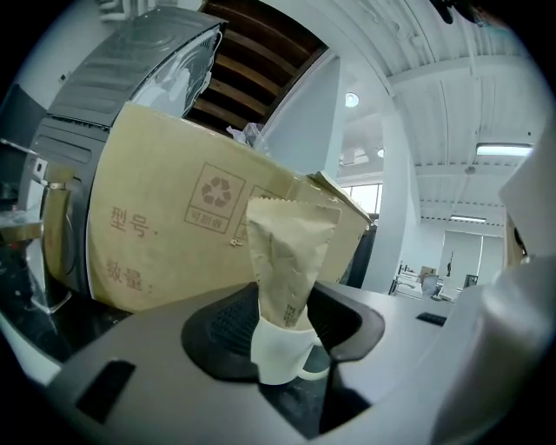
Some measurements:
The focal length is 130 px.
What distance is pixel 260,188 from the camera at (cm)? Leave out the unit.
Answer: 16.2
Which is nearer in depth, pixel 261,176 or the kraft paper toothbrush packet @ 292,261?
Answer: kraft paper toothbrush packet @ 292,261
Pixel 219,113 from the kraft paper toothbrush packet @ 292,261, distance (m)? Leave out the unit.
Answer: 1.861
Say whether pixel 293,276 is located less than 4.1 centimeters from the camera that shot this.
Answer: No
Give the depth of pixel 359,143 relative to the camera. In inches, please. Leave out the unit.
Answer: 88.9
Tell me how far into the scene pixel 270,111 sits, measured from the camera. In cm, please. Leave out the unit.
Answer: 124.3
